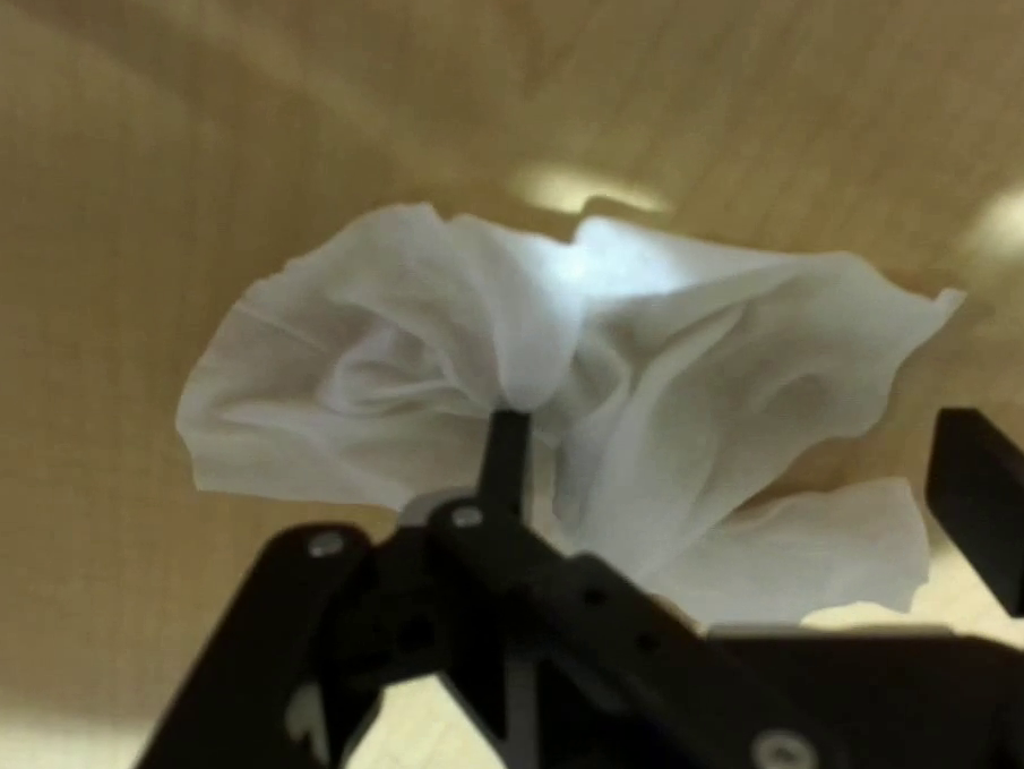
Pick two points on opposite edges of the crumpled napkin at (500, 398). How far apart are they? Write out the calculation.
Real size ≈ 12.3 cm
Endpoints: (202, 356), (816, 444)
Size in pixels = √((816 − 202)² + (444 − 356)²) = 620 px
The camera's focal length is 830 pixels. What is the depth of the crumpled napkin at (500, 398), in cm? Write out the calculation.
Distance = focal length × real size / size in pixels = 830 × 12.3 / 620 = 16.5 cm
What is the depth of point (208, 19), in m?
0.124
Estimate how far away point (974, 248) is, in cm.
15.1
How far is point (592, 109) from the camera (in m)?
0.132
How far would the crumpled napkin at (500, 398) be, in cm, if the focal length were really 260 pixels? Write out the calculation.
Distance = focal length × real size / size in pixels = 260 × 12.3 / 620 = 5.2 cm
